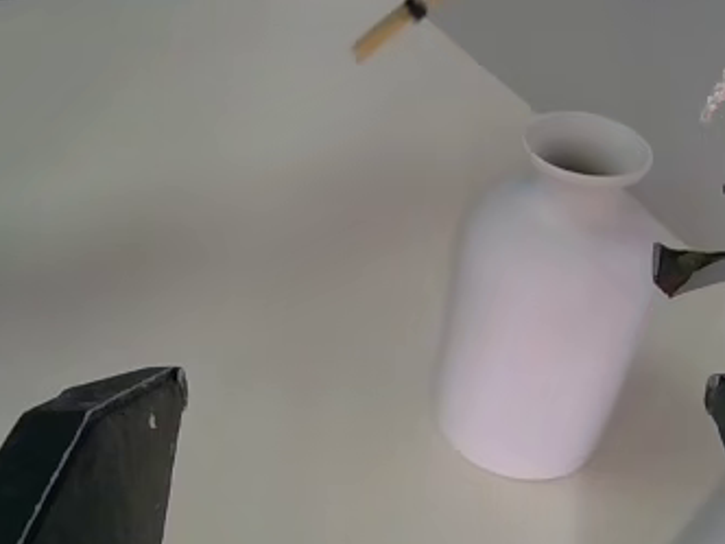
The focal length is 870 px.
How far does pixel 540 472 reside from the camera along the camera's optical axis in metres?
0.35

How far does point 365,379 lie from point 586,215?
0.510 feet

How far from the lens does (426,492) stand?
1.177 feet

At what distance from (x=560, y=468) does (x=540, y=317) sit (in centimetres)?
8.3

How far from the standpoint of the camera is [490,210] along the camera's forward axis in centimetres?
31.3

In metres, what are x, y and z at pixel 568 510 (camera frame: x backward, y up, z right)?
(-0.357, -0.101, 0.087)

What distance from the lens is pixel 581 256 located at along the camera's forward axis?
29.3 cm

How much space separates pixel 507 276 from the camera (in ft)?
1.01

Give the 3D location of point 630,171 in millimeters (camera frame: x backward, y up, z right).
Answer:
(-289, 34, 90)

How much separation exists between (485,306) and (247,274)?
17.7 centimetres

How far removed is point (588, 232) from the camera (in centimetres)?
29.1

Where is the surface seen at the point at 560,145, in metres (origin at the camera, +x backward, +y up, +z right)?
(-0.304, 0.044, 0.070)

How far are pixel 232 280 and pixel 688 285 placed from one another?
0.28m

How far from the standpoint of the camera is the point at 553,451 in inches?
13.62

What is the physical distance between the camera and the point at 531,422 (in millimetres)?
337

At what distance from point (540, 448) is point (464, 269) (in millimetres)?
81

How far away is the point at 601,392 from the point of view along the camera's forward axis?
0.33 m
